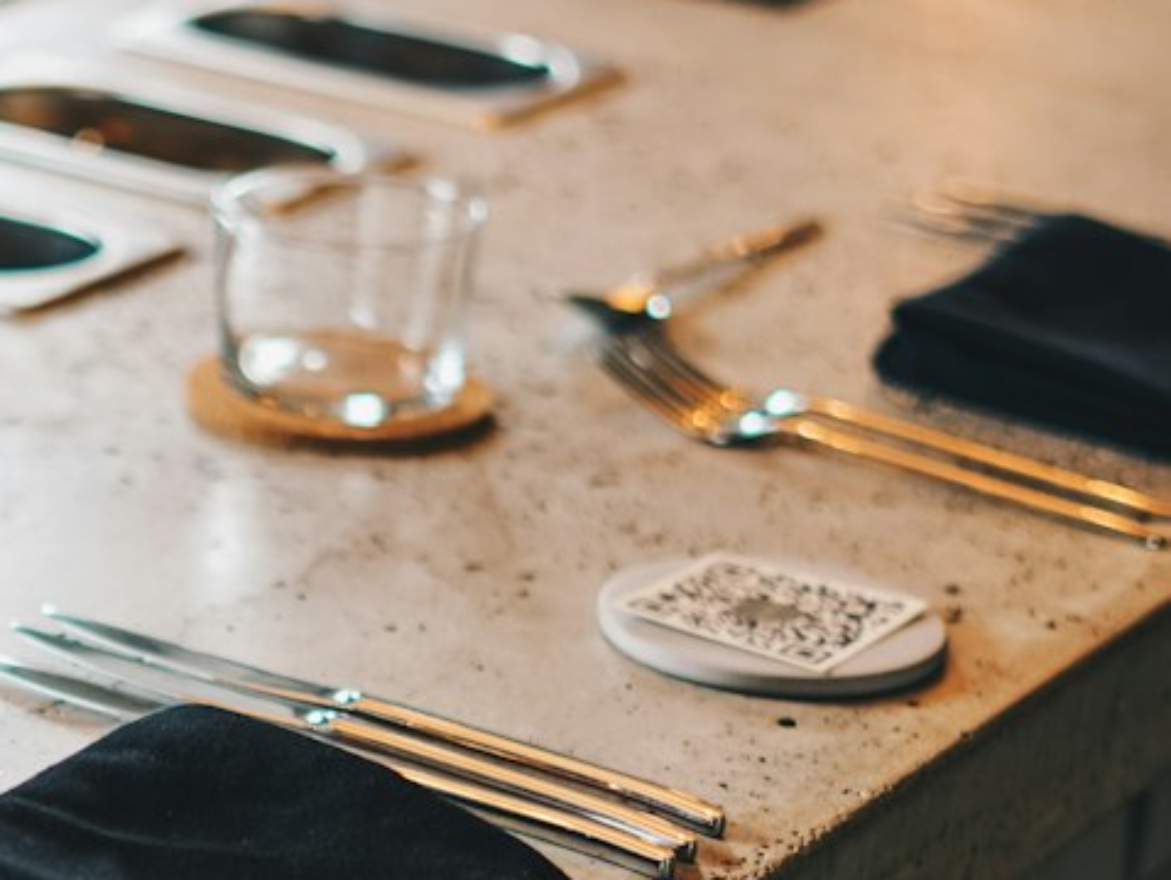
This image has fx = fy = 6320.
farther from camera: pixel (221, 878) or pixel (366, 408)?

pixel (366, 408)

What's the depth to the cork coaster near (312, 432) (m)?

1.95

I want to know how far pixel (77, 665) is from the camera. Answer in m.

1.78

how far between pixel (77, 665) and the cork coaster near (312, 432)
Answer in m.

0.20

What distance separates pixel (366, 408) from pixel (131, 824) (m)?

0.39

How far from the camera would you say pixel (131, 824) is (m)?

1.61

